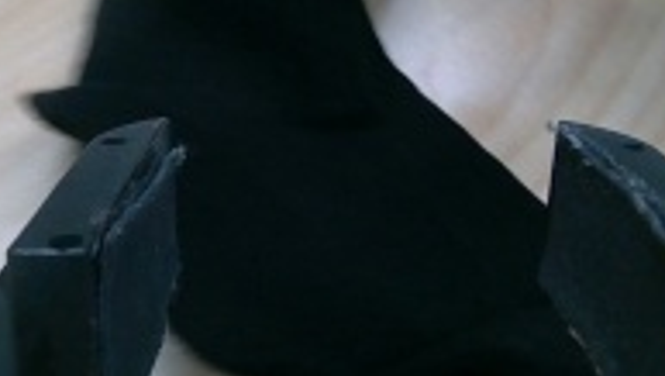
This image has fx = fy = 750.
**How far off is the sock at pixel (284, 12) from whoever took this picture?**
around 0.199 m

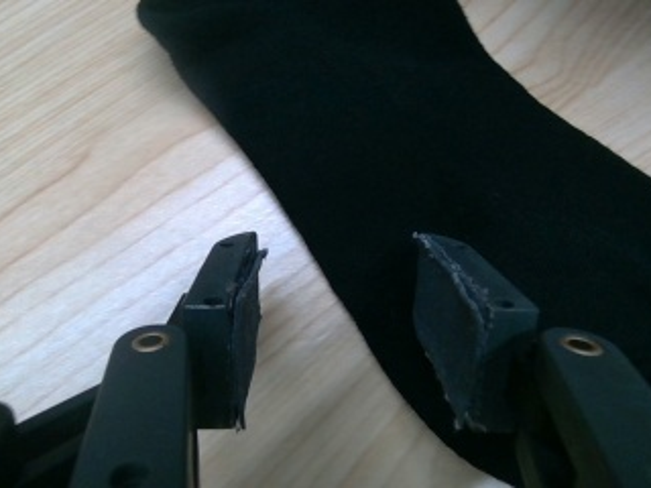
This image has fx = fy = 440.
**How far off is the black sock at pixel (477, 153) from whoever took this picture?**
around 0.114 m

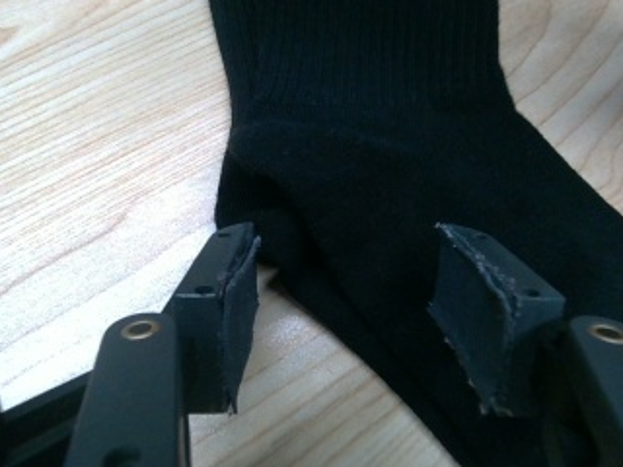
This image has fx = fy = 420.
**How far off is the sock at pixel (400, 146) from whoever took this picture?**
around 0.118 m

